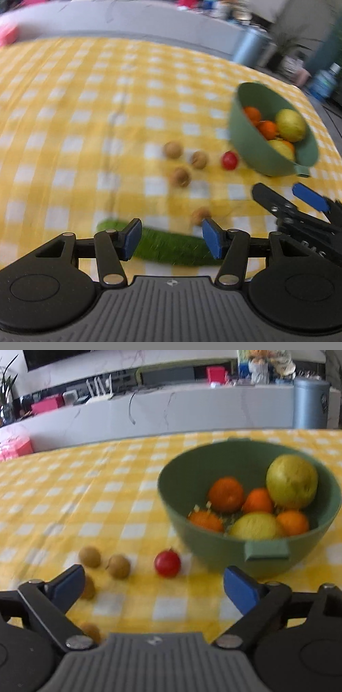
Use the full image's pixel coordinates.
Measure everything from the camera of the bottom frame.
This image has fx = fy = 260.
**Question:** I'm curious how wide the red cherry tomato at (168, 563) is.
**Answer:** I'd say 29 mm.

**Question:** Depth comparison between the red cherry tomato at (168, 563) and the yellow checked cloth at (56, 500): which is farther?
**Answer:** The yellow checked cloth is further away.

